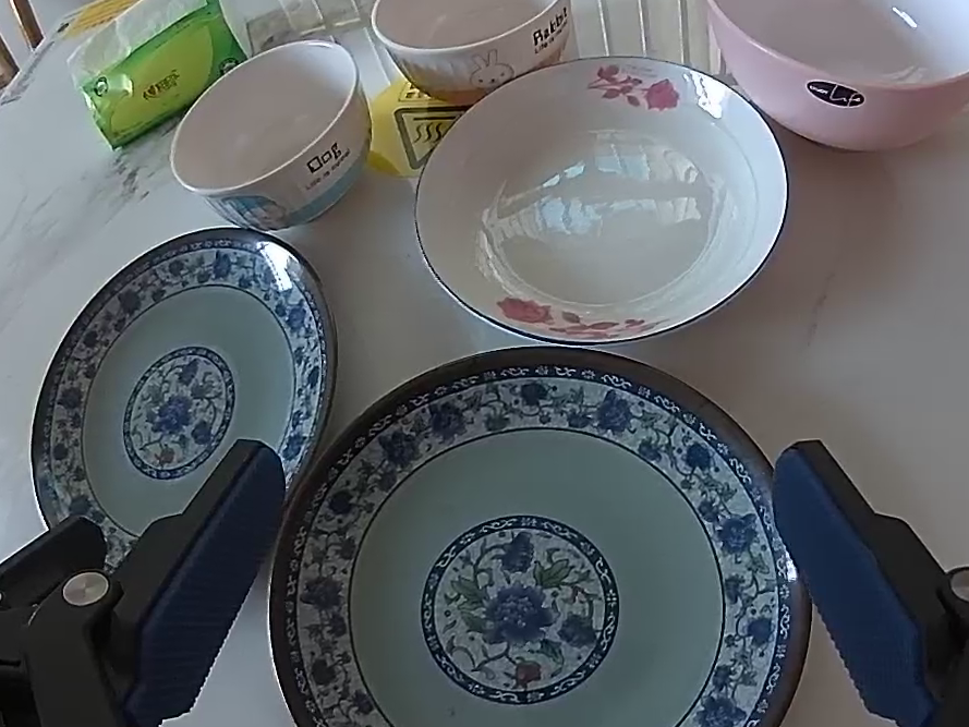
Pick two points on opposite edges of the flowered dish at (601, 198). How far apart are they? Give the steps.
True size ≈ 17.1 cm
Edge pixels: (414, 200), (790, 200)
Size in pixels = 790 - 414 = 376 px
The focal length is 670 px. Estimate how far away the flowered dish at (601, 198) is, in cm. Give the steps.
Distance = focal length · true size / size in pixels = 670 · 17.1 / 376 = 30.5 cm
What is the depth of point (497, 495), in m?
0.25
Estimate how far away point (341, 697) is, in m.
0.20
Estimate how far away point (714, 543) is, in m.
0.22
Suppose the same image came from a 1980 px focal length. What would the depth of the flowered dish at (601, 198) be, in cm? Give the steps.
Distance = focal length · true size / size in pixels = 1980 · 17.1 / 376 = 90.0 cm
